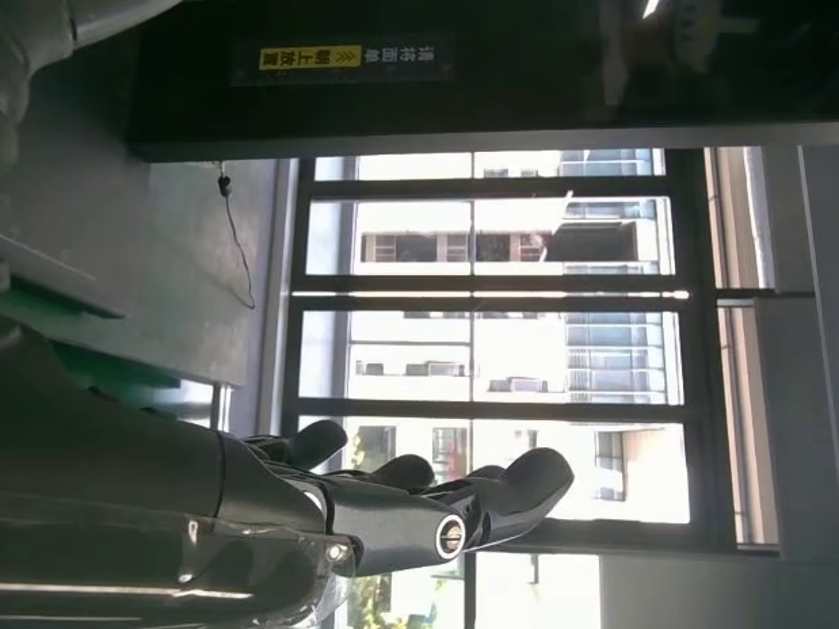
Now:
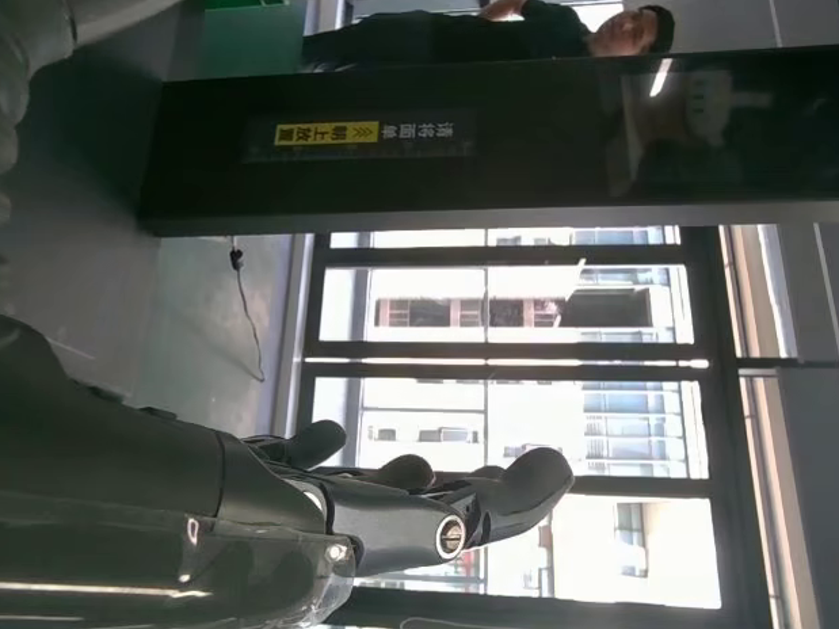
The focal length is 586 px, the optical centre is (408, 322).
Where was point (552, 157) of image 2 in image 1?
[530, 81]
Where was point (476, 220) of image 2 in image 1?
[464, 143]
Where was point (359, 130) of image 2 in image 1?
[342, 54]
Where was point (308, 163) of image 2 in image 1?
[293, 87]
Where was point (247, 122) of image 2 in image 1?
[231, 46]
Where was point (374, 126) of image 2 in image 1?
[357, 50]
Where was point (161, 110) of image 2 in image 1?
[144, 33]
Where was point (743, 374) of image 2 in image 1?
[722, 305]
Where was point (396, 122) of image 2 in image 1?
[378, 46]
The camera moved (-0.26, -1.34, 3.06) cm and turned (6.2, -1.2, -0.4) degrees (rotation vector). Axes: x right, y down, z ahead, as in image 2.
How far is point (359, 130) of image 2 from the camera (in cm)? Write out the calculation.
Match in image 1: (342, 54)
Lens distortion: small
Corrected for the turn = (342, 54) rotated by (-6.2, 1.2, 0.4) degrees = (358, 127)
Disparity in y = 127 - 130 = -3 px, too small to triangulate
Estimated depth ≈ 50.4 cm
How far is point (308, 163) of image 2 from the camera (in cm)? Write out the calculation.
Match in image 1: (293, 87)
Lens distortion: small
Corrected for the turn = (293, 87) rotated by (-6.2, 1.2, 0.4) degrees = (311, 158)
Disparity in y = 158 - 163 = -5 px, too small to triangulate
Estimated depth ≈ 50.1 cm
